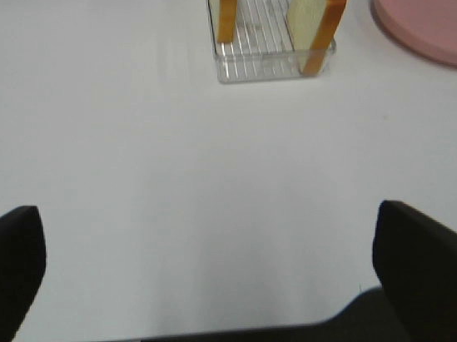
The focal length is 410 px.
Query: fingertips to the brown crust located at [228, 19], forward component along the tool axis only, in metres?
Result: 0.392 metres
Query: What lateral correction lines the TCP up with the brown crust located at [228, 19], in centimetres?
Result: 2.9 centimetres to the right
